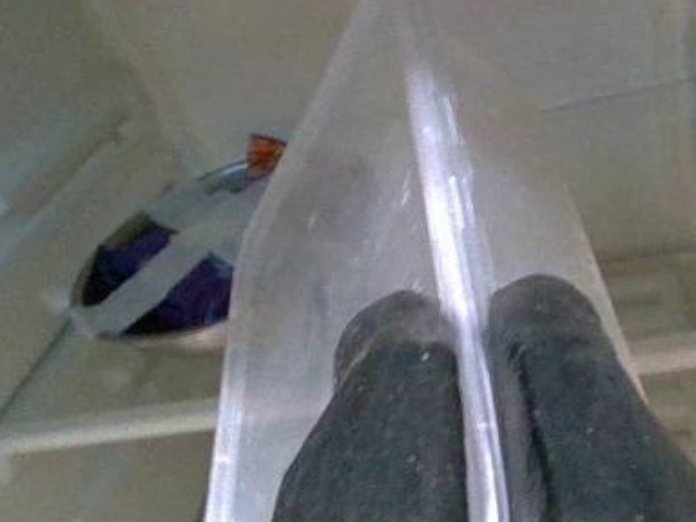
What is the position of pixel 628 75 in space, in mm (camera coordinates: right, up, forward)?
(167, 111, 421)

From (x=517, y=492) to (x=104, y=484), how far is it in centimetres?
38.8

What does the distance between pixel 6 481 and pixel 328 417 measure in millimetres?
339

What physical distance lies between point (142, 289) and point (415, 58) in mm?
255

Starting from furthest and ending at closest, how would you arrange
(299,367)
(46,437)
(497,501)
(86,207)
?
(86,207)
(46,437)
(299,367)
(497,501)

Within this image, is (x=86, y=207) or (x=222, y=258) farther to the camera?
(x=86, y=207)

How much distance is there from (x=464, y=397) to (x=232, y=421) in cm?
13.4

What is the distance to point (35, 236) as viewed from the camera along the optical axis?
395 millimetres

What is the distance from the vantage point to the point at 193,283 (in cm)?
34.1

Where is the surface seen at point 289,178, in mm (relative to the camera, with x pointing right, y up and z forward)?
(-16, 23, 211)

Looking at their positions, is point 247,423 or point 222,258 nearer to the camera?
point 247,423

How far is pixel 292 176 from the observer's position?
0.210 meters

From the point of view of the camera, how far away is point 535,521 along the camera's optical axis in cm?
6.0

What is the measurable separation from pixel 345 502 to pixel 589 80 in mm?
417

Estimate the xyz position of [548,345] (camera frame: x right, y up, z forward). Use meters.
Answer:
(0.021, -0.009, 0.073)

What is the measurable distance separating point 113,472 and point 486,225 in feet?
1.212

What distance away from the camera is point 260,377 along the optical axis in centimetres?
20.1

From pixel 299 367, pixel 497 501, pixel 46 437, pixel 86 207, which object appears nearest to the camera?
pixel 497 501

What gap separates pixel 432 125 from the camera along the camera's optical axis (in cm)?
11.1

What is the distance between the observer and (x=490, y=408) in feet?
0.239

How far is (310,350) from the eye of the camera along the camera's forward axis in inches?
7.54

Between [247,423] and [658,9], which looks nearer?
[247,423]

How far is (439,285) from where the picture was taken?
9.4 centimetres
